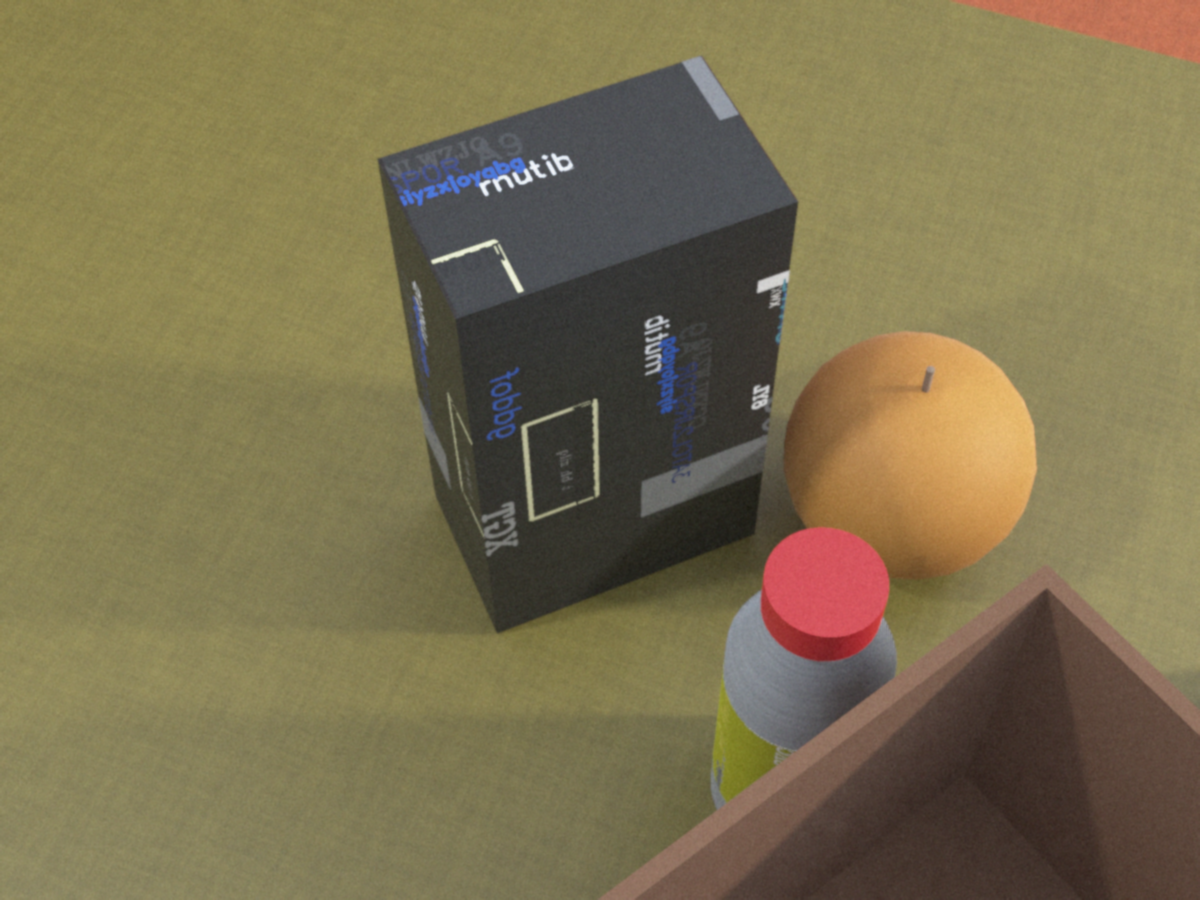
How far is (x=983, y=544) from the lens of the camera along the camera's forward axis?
51.2 cm

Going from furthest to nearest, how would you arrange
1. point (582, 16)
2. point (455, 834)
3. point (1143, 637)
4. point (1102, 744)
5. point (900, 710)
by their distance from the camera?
point (582, 16)
point (1143, 637)
point (455, 834)
point (1102, 744)
point (900, 710)

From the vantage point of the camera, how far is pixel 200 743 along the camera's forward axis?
0.520m

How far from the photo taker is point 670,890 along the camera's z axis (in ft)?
1.260

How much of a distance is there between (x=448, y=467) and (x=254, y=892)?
0.137m

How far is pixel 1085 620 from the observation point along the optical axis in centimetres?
40.6

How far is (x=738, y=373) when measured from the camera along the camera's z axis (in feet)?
1.556

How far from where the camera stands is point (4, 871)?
498mm

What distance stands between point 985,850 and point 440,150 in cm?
25.6

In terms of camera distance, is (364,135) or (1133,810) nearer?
(1133,810)

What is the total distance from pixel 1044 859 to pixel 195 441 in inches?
12.16

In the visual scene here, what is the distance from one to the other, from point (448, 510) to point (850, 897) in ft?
0.571

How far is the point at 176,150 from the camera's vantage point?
65.7 cm

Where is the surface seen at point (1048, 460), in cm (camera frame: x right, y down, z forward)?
(15.3, 0.4, 57.4)

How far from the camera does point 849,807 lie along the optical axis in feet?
1.447

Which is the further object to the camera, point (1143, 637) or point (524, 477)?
point (1143, 637)

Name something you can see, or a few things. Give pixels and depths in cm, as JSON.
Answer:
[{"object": "box", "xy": [593, 332], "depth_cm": 43.0}]

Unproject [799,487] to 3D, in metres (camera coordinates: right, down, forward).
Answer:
(0.061, 0.012, 0.520)
